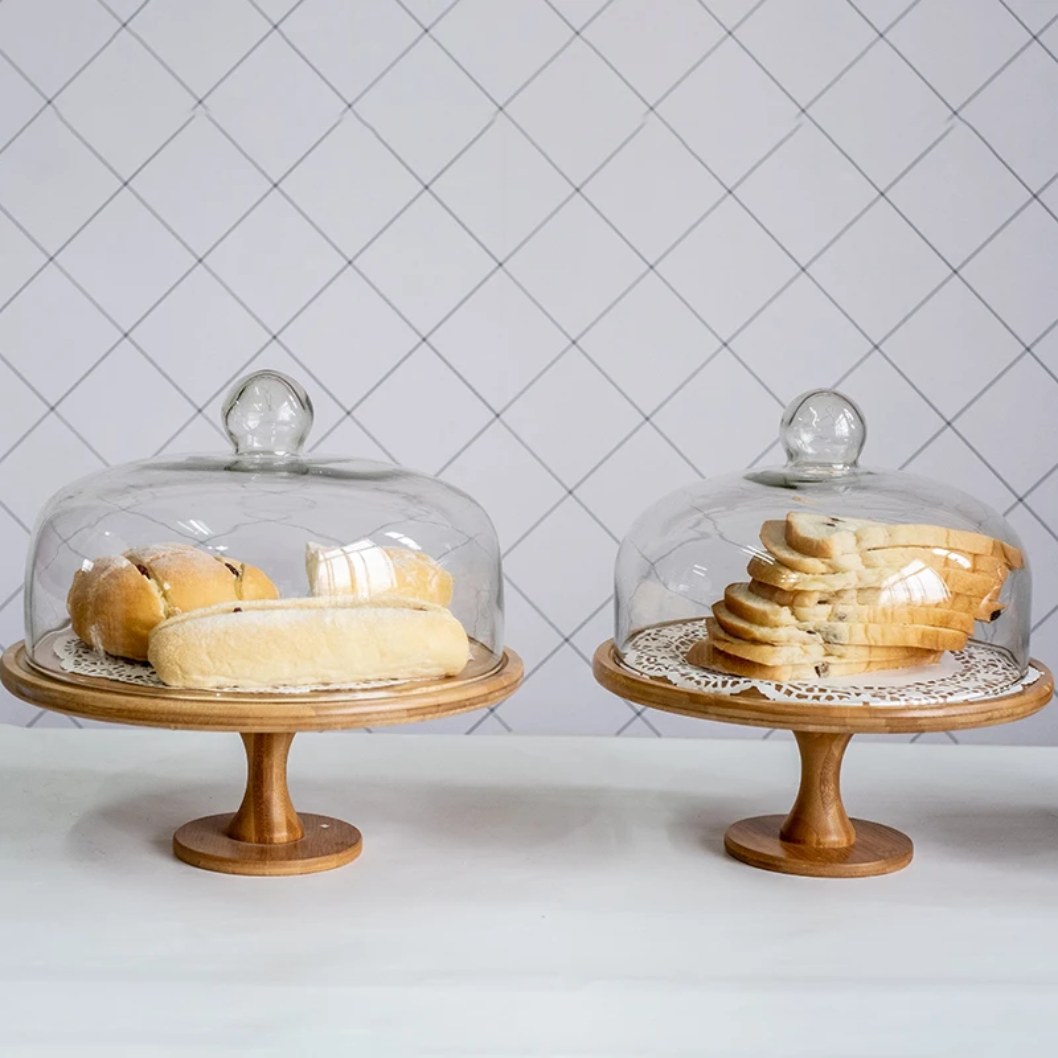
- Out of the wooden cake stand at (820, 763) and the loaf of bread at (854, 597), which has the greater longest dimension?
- the wooden cake stand
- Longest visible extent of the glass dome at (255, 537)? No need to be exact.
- 0.3 metres
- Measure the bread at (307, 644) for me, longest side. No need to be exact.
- 0.2 metres
